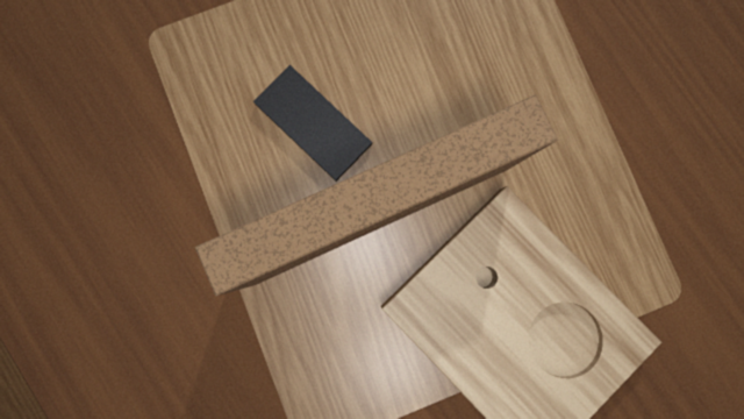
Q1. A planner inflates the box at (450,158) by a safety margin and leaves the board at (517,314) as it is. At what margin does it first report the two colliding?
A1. roughly 0.01 m

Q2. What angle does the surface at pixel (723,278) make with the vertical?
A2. roughly 90°

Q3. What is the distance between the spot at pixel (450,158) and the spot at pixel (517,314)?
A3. roughly 0.12 m

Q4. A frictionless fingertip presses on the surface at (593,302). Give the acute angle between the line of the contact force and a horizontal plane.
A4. roughly 90°

